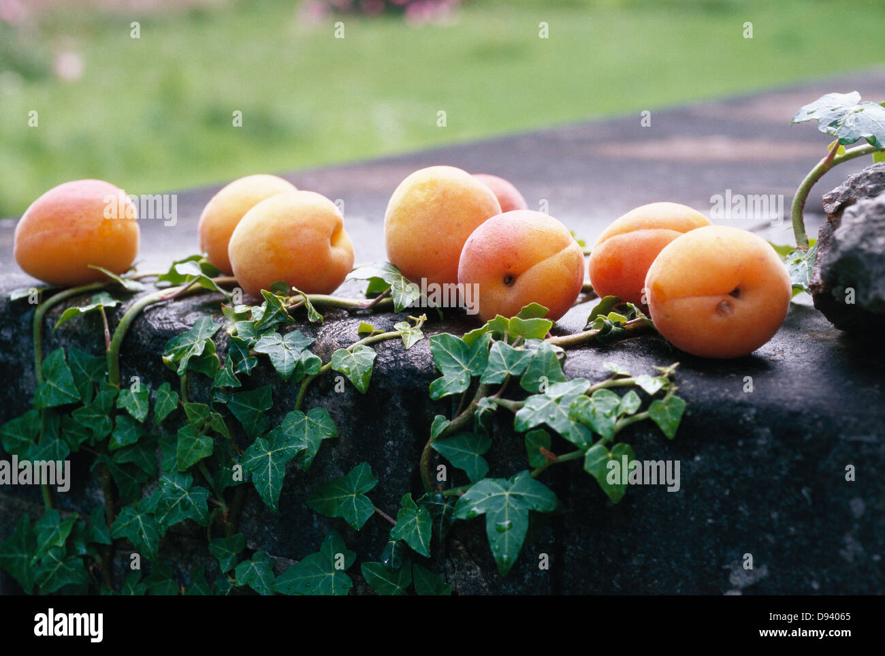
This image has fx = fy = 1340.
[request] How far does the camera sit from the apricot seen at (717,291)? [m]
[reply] 0.48 metres
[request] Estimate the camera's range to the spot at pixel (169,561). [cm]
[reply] 58 centimetres
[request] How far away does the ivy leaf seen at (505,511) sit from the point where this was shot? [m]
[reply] 0.47 metres
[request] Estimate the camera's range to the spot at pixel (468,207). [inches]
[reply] 22 inches
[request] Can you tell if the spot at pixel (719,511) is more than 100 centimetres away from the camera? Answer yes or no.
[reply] no
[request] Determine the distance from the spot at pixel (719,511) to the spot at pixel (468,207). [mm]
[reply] 167 millimetres
